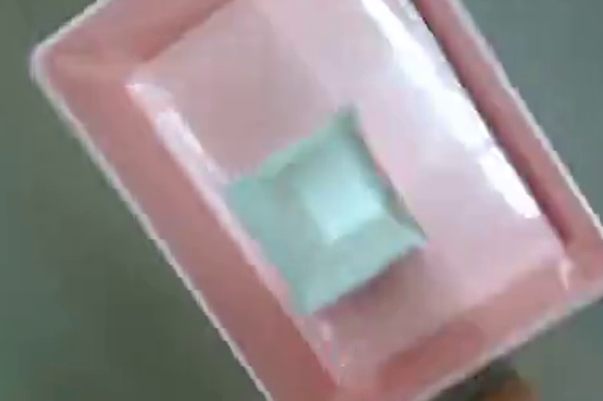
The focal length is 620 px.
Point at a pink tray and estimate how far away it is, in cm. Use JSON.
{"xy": [421, 370], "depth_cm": 43.4}
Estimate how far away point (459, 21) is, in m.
0.365
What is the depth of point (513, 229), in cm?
47.3
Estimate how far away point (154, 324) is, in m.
0.502
